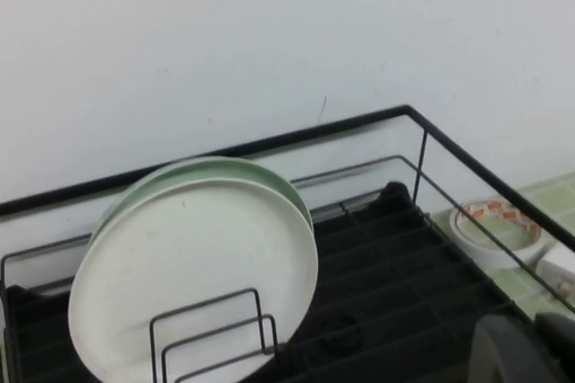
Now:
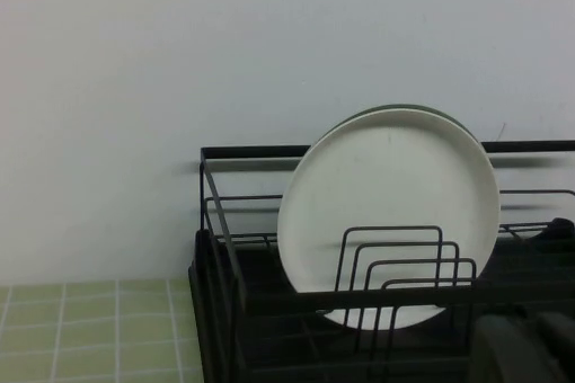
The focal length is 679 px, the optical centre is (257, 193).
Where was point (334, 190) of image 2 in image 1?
[133, 270]
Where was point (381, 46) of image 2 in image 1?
[166, 67]
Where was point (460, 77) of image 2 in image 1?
[264, 79]
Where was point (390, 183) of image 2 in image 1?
[196, 244]
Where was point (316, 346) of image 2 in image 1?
out of view
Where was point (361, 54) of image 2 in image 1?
[145, 80]
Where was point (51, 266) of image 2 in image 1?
out of view
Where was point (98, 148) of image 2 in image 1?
out of view
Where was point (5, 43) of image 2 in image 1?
out of view
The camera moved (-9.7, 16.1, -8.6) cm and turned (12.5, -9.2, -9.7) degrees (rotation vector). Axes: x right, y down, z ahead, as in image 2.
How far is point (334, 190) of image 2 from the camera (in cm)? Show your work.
In image 1: (133, 270)
Lens distortion: small
With the camera's turn undone = (133, 270) rotated by (-12.5, 9.2, 9.7) degrees = (216, 409)
Disparity in y = 409 - 190 = 219 px
Pixels from centre = 409 - 193 = 216 px
Depth = (focal length × move down - pixels from centre × move ahead) / disparity = (679 × 16.1 - 216 × (-8.6)) / 219 = (10931.9 - (-1857.6)) / 219 = 12789.5 / 219 = 58.4 cm
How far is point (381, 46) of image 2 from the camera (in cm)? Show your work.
In image 1: (166, 67)
Lens distortion: small
With the camera's turn undone = (166, 67) rotated by (-12.5, 9.2, 9.7) degrees = (286, 212)
Disparity in y = 212 - 46 = 166 px
Pixels from centre = 212 - 193 = 19 px
Depth = (focal length × move down - pixels from centre × move ahead) / disparity = (679 × 16.1 - 19 × (-8.6)) / 166 = (10931.9 - (-163.4)) / 166 = 11095.3 / 166 = 66.8 cm
